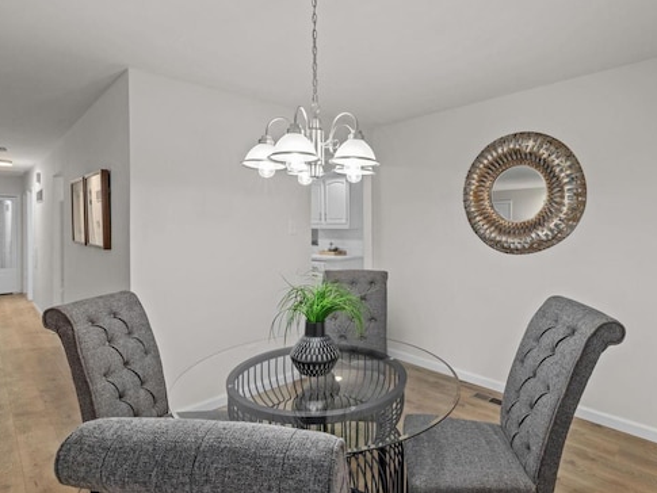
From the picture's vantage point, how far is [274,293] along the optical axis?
3607mm

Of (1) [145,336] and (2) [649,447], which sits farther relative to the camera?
(2) [649,447]

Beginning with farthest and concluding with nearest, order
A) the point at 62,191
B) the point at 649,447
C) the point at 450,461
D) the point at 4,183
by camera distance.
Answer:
the point at 4,183 > the point at 62,191 > the point at 649,447 > the point at 450,461

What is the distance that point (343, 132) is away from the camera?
13.4ft

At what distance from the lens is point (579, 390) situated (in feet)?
4.60

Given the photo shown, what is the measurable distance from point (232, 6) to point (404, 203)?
8.32ft

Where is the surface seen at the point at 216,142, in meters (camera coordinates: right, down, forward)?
(-0.84, -0.79, 3.23)

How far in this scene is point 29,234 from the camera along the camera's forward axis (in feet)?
26.7

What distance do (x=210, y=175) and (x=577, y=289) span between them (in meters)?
2.80

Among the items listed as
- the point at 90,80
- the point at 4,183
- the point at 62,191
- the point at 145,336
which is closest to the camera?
the point at 145,336

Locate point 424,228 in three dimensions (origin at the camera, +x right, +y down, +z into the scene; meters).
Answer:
(0.91, -0.18, 3.91)

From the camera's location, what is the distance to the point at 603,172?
2.73 metres

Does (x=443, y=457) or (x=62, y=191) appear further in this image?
(x=62, y=191)

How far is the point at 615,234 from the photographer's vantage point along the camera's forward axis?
2689 mm

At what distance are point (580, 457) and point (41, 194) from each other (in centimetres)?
730

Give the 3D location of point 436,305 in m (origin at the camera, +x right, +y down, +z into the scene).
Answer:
(1.01, 0.54, 3.85)

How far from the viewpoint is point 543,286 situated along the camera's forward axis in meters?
3.07

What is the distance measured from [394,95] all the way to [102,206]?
235 centimetres

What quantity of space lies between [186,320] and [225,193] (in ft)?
3.22

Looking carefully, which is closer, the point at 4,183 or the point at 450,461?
the point at 450,461

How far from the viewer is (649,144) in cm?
252

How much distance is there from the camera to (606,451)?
2.48m

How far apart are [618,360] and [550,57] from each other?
6.67 ft
